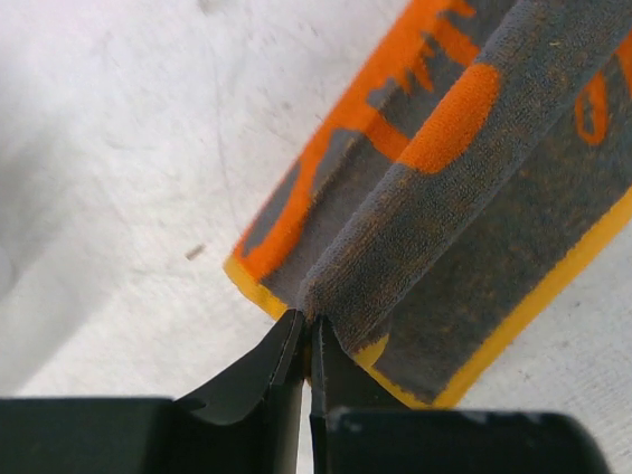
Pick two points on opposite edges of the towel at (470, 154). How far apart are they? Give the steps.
True size ≈ 13.9 cm
Edge pixels: (359, 73), (600, 249)
Size in the image = √((600 - 359)² + (249 - 73)²) = 298 px
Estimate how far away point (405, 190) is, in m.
0.14
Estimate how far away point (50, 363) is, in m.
0.26
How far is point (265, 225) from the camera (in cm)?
21.1
